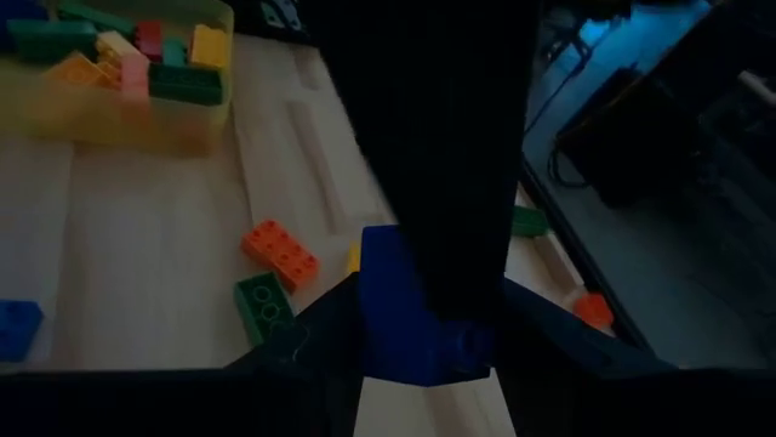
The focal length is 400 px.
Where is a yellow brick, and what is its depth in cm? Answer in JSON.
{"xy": [209, 41], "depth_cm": 41.9}
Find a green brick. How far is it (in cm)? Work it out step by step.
Position in the image: (260, 298)
Edge pixels: (242, 316), (285, 299)
Apparent size = sqrt((285 - 242)^2 + (316 - 299)^2) = 46 px
Actual size: about 3.4 cm
Depth = focal length * actual size / apparent size = 400 * 3.4 / 46 = 29.6 cm
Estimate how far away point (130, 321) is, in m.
0.279
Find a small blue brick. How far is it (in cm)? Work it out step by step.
Position in the image: (20, 311)
Edge pixels: (21, 301), (21, 361)
Apparent size = 361 - 301 = 60 px
Actual size: about 3.6 cm
Depth = focal length * actual size / apparent size = 400 * 3.6 / 60 = 24.0 cm
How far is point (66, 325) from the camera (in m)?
0.262
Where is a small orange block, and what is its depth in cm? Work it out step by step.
Position in the image: (270, 247)
Edge pixels: (253, 230), (309, 281)
Apparent size = sqrt((309 - 253)^2 + (281 - 230)^2) = 76 px
Actual size: about 6.5 cm
Depth = focal length * actual size / apparent size = 400 * 6.5 / 76 = 34.2 cm
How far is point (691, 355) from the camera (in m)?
1.816
